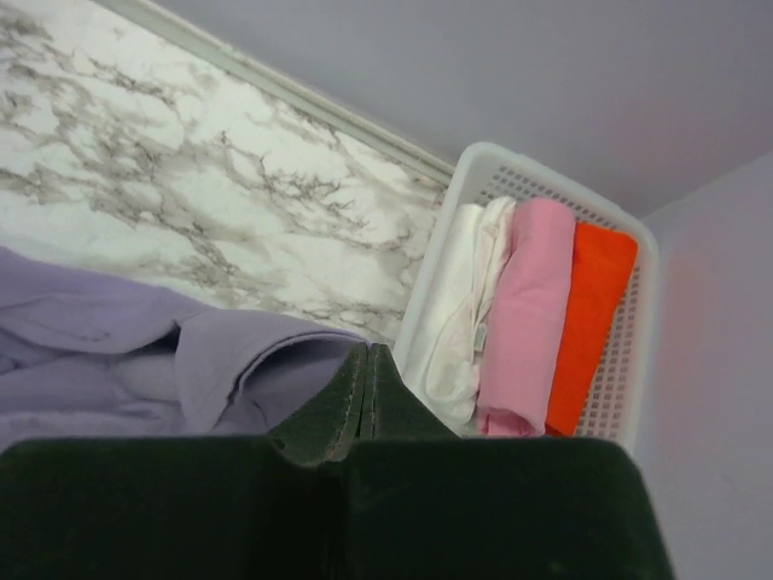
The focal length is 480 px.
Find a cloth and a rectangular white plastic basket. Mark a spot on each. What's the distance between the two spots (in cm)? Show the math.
Cloth: at (527, 314), depth ≈ 48.1 cm
Rectangular white plastic basket: at (489, 172), depth ≈ 54.6 cm
Gap across the image ≈ 16.3 cm
Depth gap = 54.6 - 48.1 = 6.5 cm
Distance = sqrt(gap across the image^2 + depth gap^2) = sqrt(16.3^2 + 6.5^2) = 17.5 cm
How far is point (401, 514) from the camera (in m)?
0.03
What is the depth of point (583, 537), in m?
0.03
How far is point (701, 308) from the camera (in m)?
0.47
